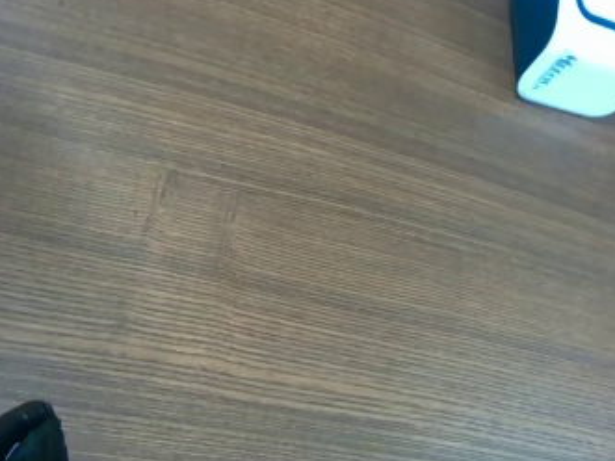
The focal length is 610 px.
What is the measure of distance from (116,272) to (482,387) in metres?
0.199

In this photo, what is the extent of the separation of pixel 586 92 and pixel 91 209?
0.318 m

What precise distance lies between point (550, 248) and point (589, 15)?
148 mm

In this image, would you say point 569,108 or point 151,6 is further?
point 569,108

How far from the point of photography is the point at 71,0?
1.065ft

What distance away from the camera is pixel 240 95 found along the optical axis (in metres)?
0.338

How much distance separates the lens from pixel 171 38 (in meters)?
0.336

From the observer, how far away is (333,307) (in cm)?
31.3

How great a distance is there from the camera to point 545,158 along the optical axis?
0.396m

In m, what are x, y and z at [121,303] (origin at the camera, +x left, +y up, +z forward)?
(0.084, -0.033, 0.282)

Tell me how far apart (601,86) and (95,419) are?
35.8 cm

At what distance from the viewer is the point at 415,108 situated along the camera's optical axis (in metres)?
0.374

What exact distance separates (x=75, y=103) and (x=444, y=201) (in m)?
0.209

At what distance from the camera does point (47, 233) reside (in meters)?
0.282

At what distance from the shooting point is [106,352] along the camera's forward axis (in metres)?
0.273

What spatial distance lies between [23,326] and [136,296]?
47 mm

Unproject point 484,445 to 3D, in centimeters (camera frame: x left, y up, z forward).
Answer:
(-9.4, -11.4, 31.4)

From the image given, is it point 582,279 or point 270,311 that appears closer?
point 270,311

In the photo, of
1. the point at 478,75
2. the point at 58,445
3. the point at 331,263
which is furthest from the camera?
the point at 478,75

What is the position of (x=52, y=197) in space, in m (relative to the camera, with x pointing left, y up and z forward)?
(0.117, 0.015, 0.288)

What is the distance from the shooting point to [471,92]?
1.294 feet

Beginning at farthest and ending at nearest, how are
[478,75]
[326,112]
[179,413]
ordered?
[478,75] → [326,112] → [179,413]

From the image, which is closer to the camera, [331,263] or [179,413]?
[179,413]
